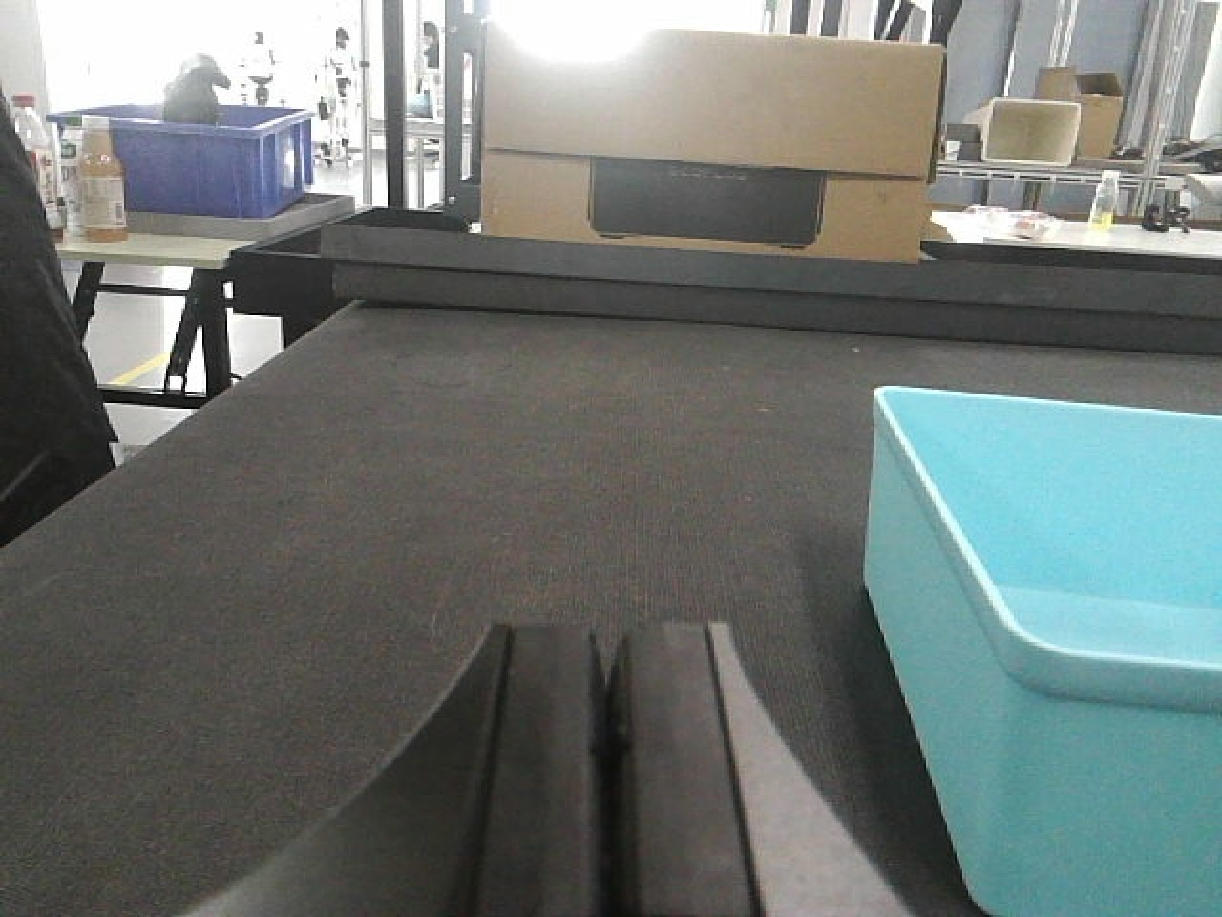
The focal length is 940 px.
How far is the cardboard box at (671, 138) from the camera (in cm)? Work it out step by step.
Physical span ≈ 46.6 cm
Edge pixels: (488, 127), (934, 154)
Apparent span = sqrt((934 - 488)^2 + (154 - 127)^2) = 447 px
Depth = focal length * physical span / apparent span = 940 * 46.6 / 447 = 98.0 cm
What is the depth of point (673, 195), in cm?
100.0
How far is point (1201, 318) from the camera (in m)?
0.984
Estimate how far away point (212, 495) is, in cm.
54.9
